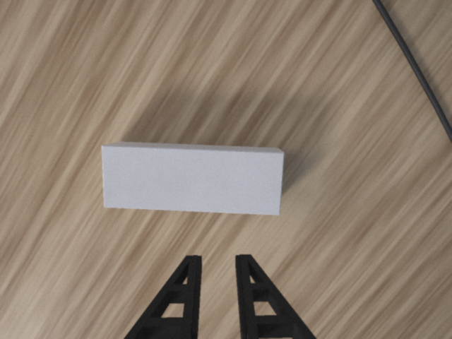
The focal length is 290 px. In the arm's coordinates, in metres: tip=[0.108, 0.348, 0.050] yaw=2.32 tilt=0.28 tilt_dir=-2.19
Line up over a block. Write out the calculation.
Block: at (193, 177)
Going straight down, the gripper lands at: (225, 202)
Gap right in the picture ~ -0.019 m
Gap up in the picture ~ 0.024 m
Picture right, in the arm's axes = (cos(yaw), sin(yaw)) = (cos(2.32), sin(2.32)) = (-0.681, 0.732)
Picture up, in the arm's axes = (-sin(yaw), cos(yaw)) = (-0.732, -0.681)
Move = gap right * picture right + gap up * picture up = -0.019 * (-0.681, 0.732) + 0.024 * (-0.732, -0.681) = (-0.005, -0.030) m
New position = tip + move = (0.108, 0.348) + (-0.005, -0.030) = (0.103, 0.318) m
Length of the move = sqrt((-0.005)**2 + (-0.030)**2) = 0.030 m
Lined up before the move (within 0.02 m)? 0.030 >= 0.02, so no
